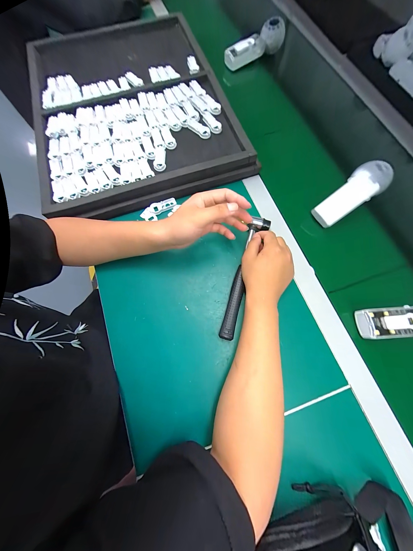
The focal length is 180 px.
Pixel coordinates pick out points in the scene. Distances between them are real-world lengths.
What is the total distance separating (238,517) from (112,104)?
70.6 cm

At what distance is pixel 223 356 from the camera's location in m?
0.312

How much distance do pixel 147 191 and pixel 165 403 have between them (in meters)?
0.383

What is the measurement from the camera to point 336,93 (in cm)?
56.0

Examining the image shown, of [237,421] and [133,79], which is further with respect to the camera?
[133,79]

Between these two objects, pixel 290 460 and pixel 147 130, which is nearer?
pixel 290 460

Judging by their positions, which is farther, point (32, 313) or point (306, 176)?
point (306, 176)

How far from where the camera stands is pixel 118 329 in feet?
1.097

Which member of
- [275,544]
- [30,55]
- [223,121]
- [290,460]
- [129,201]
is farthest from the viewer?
[30,55]

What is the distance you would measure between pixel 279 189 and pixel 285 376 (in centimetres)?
50.4

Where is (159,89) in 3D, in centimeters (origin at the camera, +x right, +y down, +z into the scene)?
(-10.9, -43.1, 42.8)

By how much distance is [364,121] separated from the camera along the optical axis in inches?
21.05

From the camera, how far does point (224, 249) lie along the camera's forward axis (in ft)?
1.214

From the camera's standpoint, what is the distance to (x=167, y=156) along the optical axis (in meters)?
0.400

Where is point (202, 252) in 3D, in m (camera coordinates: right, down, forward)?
(-0.007, -0.045, 0.369)

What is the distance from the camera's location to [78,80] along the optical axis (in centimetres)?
44.1

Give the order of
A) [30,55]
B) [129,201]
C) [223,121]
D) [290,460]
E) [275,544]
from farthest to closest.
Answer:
[30,55], [223,121], [129,201], [290,460], [275,544]

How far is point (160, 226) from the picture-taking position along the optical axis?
0.284 m

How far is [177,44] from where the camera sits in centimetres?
47.3

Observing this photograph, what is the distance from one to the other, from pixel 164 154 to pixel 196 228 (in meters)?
0.247

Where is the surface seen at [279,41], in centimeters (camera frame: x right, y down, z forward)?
(19.3, -62.0, 49.0)

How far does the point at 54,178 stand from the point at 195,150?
295 millimetres

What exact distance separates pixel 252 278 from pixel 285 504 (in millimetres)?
305
